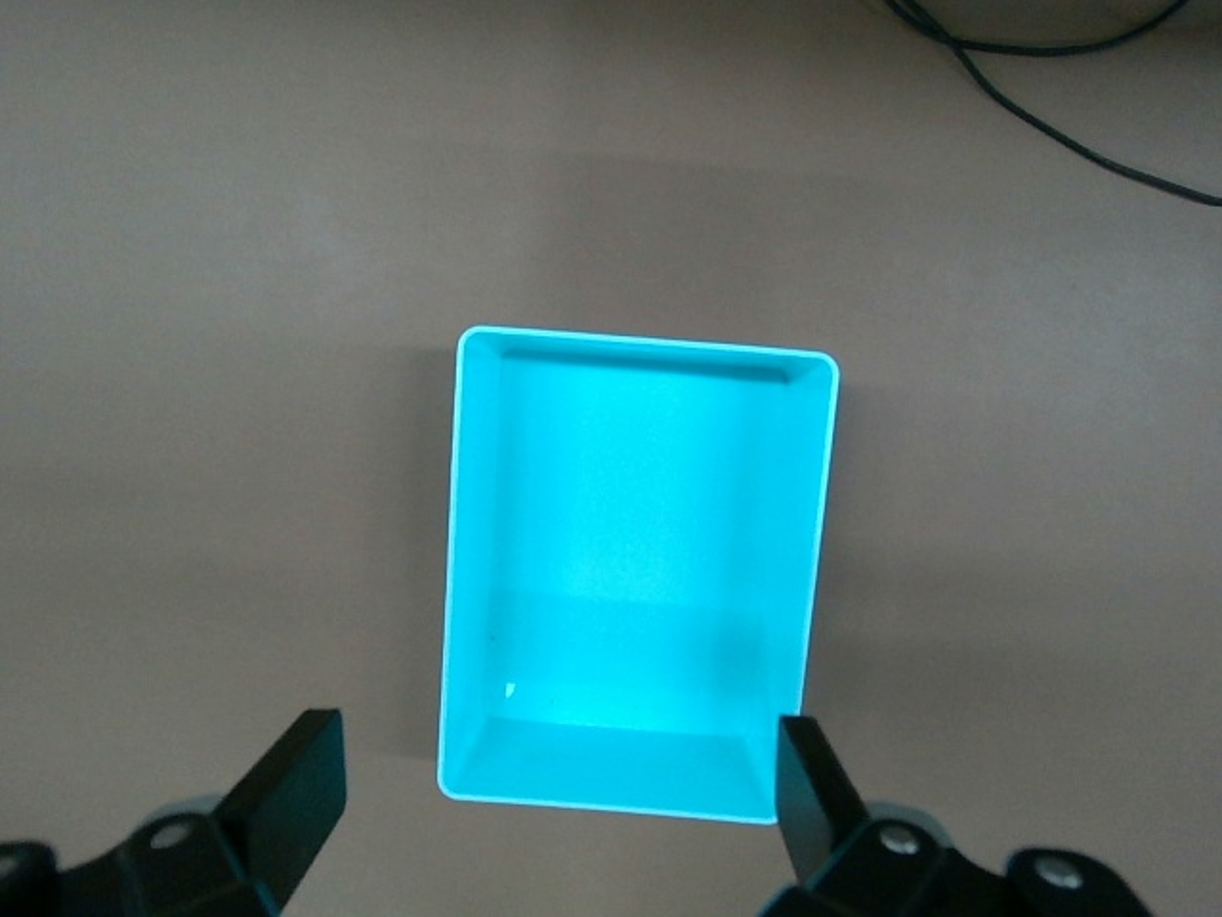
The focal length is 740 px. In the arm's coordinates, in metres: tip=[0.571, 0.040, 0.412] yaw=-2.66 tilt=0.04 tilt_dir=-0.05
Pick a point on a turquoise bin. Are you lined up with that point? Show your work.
Turquoise bin: pixel (638, 478)
Going straight down, the gripper lands at: (615, 486)
Offset right in the picture: about 0.018 m
Offset up in the picture: about 0.006 m
Picture right, in the arm's axes = (cos(yaw), sin(yaw)) = (cos(-2.66), sin(-2.66)) = (-0.886, -0.463)
Picture up, in the arm's axes = (-sin(yaw), cos(yaw)) = (0.463, -0.886)
Move = offset right * picture right + offset up * picture up = 0.018 * (-0.886, -0.463) + 0.006 * (0.463, -0.886) = (-0.013, -0.014) m
New position = tip + move = (0.571, 0.040) + (-0.013, -0.014) = (0.558, 0.026) m
Distance to move = sqrt((-0.013)^2 + (-0.014)^2) = 0.019 m
Lined up (within 0.02 m)? 0.019 < 0.02, so yes
